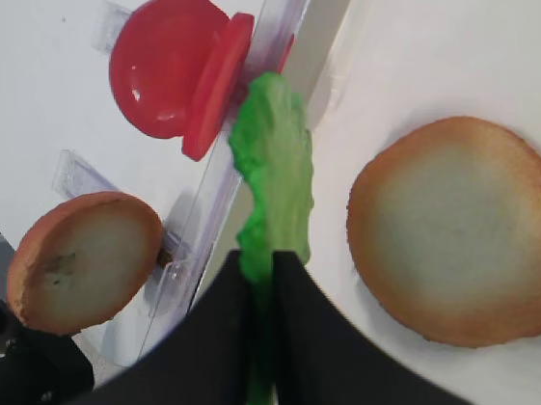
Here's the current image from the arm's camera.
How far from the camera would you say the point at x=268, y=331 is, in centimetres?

about 11.1 centimetres

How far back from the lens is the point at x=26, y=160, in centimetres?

about 44.5 centimetres

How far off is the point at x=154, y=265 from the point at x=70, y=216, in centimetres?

about 8.4 centimetres

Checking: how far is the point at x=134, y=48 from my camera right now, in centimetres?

about 22.9 centimetres

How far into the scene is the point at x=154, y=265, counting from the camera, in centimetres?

about 33.1 centimetres

